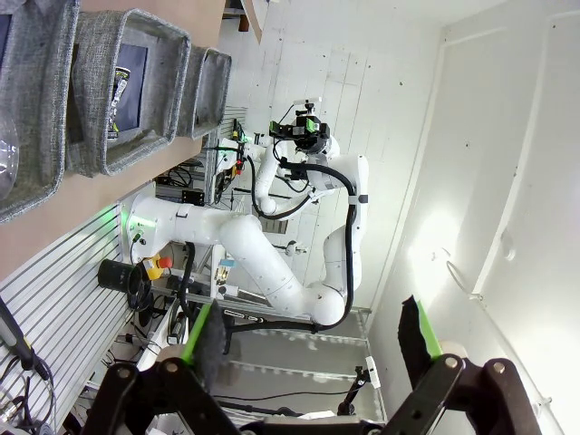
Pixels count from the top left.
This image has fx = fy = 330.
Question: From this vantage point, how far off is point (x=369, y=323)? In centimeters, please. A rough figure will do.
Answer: Estimated at 432 centimeters.

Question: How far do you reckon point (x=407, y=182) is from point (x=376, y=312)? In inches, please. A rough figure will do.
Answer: Estimated: 69 inches.

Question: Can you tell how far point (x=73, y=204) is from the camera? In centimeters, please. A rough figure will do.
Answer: Roughly 42 centimeters from the viewpoint.

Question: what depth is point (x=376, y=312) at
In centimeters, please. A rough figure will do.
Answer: Roughly 419 centimeters from the viewpoint.

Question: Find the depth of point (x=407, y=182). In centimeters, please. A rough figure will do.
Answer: The depth is 365 centimeters.

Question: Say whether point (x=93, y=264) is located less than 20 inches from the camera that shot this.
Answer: no

